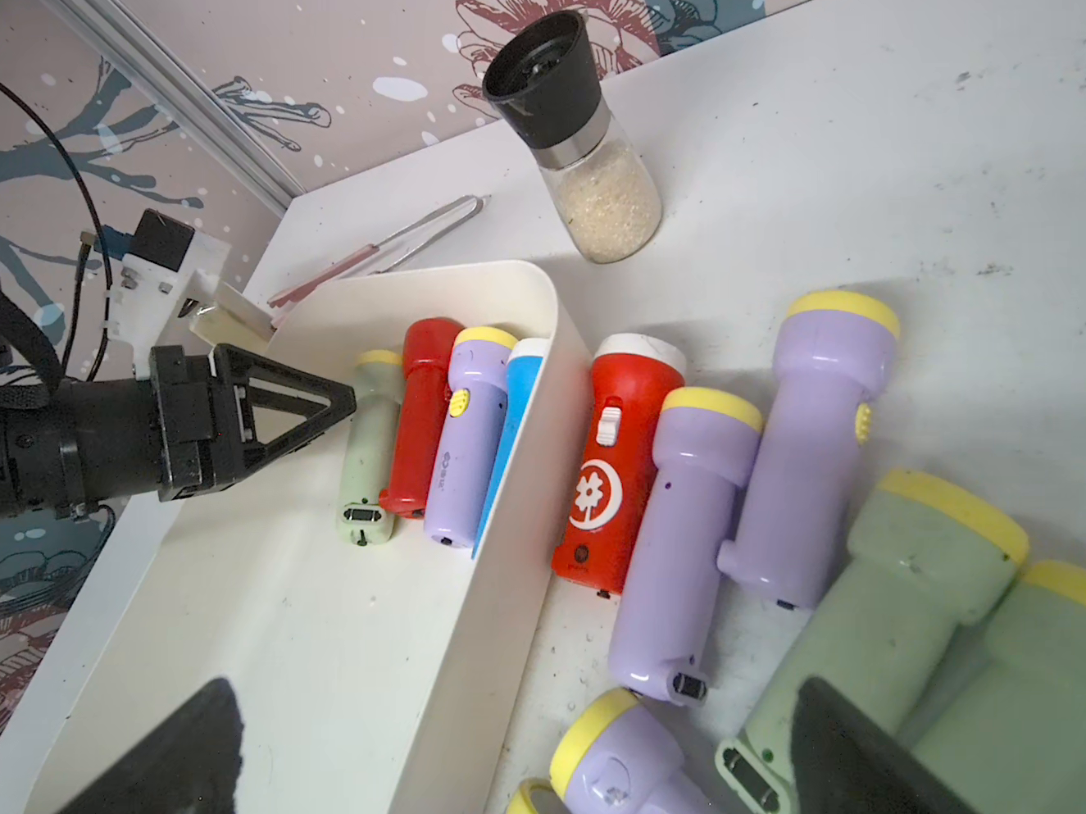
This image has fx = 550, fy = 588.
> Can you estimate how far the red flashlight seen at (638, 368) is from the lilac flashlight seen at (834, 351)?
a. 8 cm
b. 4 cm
a
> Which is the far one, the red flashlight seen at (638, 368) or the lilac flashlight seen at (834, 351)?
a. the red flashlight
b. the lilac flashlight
a
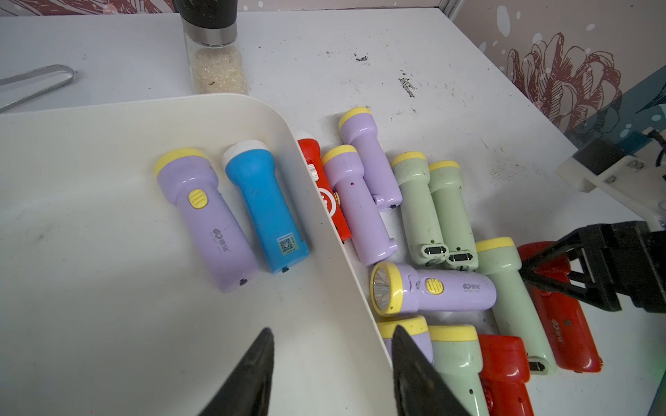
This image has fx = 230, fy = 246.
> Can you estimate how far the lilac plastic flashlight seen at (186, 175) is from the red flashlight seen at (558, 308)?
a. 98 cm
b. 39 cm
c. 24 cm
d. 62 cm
b
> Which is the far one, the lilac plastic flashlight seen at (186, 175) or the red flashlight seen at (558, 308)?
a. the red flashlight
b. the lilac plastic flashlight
a
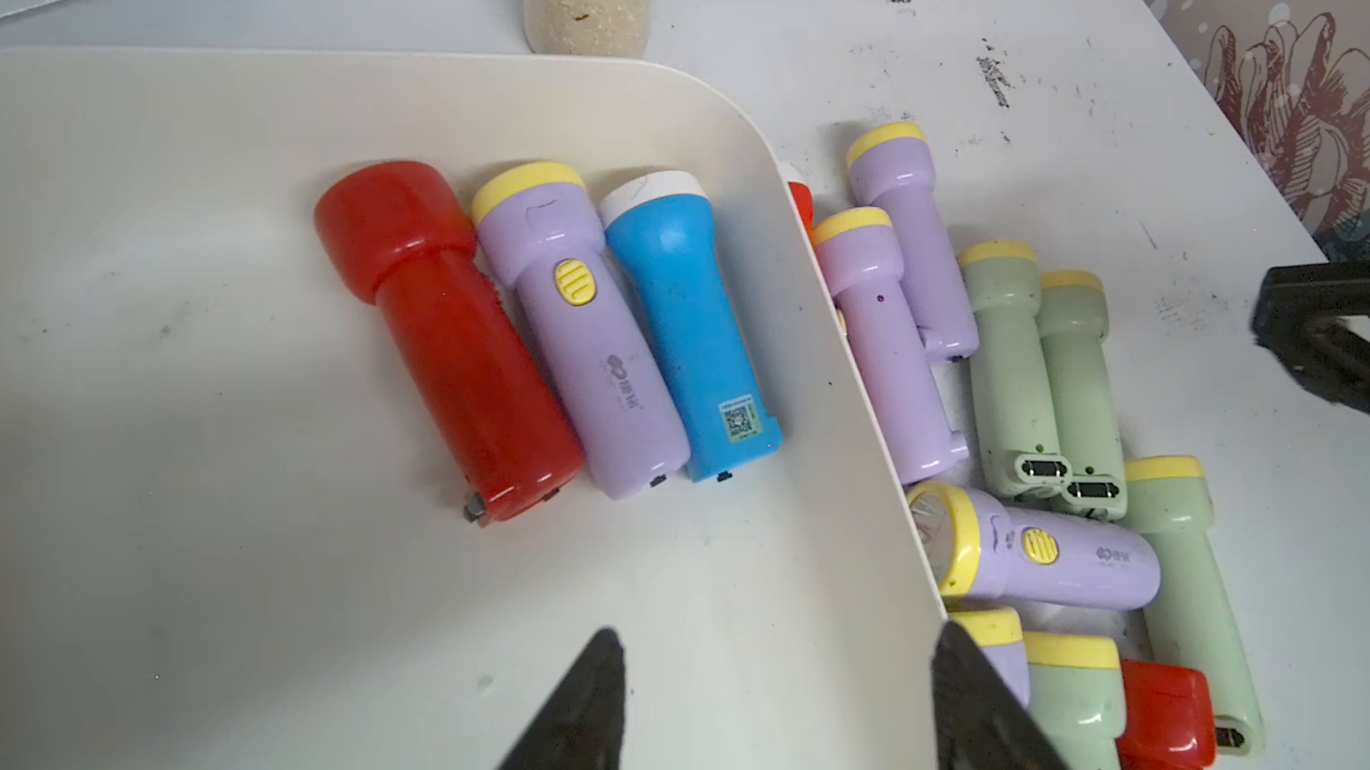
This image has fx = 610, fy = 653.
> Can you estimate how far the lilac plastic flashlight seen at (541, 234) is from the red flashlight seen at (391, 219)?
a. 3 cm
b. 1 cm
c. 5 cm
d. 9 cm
c
